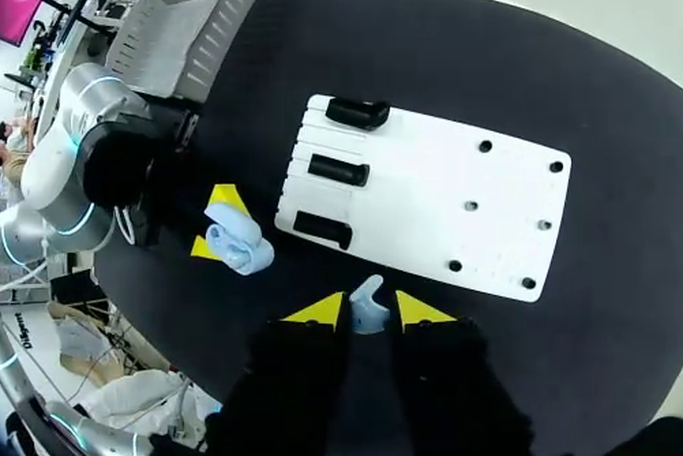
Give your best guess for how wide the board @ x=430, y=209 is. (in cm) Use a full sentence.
The span of the board @ x=430, y=209 from edge to edge is 15.8 centimeters.
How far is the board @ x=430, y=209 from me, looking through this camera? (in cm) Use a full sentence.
From the lens, the board @ x=430, y=209 is about 27.8 centimeters away.
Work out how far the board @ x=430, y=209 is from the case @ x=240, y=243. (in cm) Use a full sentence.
The 3D distance between the board @ x=430, y=209 and the case @ x=240, y=243 comes to 17.7 centimeters.
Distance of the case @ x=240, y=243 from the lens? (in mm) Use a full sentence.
Looking through the camera, the case @ x=240, y=243 is about 173 millimeters away.
